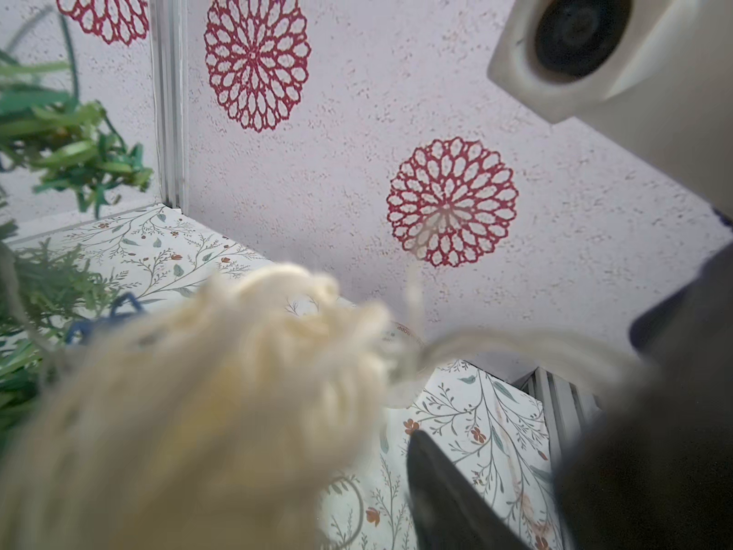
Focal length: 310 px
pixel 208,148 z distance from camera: 57.2 centimeters
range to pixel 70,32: 36.0 centimeters
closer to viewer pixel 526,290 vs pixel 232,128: pixel 526,290
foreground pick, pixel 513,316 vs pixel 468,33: pixel 468,33
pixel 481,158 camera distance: 42.1 centimeters
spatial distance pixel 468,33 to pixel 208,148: 47.5 centimeters
